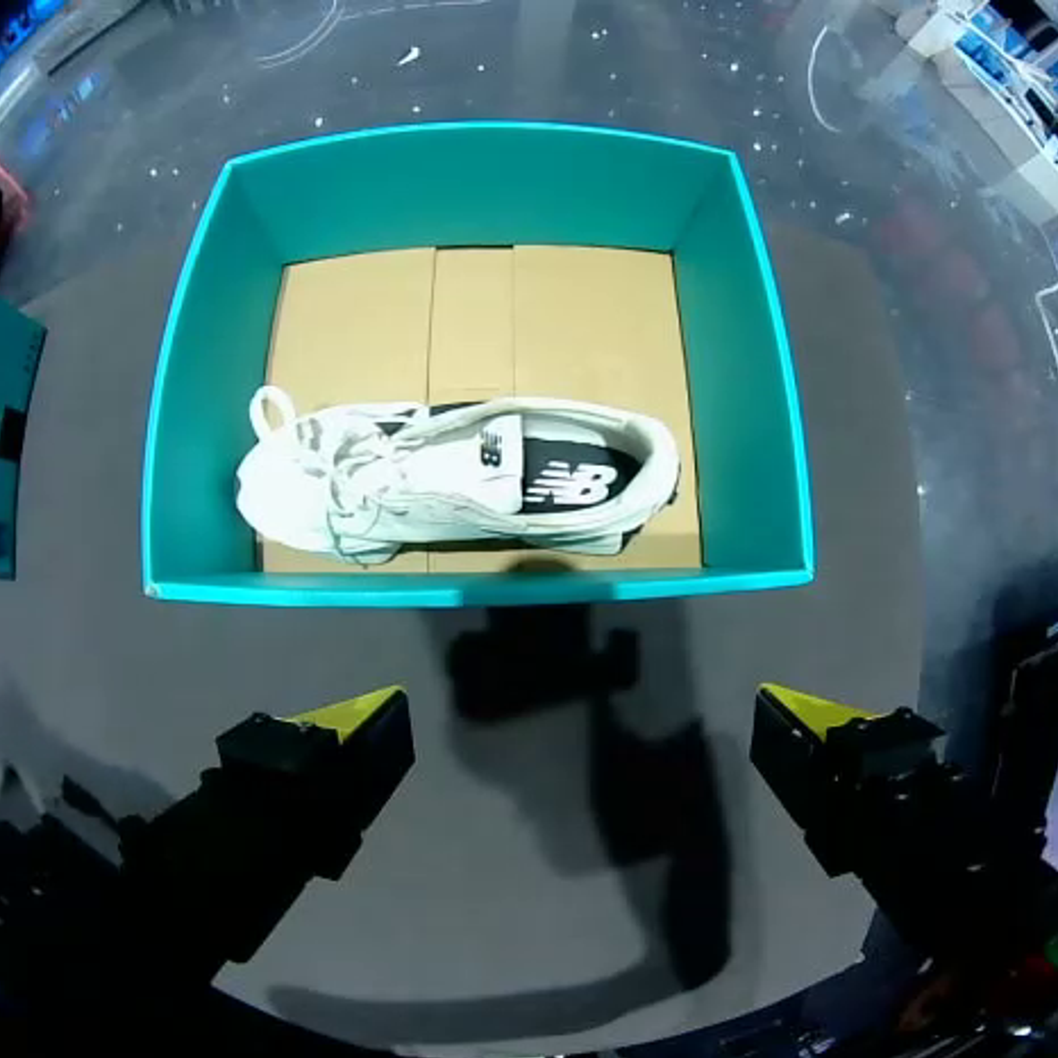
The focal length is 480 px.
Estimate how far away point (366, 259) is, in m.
0.34
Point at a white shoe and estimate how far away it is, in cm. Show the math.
Location: (439, 482)
Opposite edges: (455, 543), (461, 404)
Span in the image = sqrt((461 - 455)**2 + (543 - 404)**2) = 139 px
Actual span ~ 7.3 cm
Depth = focal length * actual span / span in the image = 480 * 7.3 / 139 = 25.2 cm
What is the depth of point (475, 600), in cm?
20.9
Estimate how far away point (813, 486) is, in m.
0.40
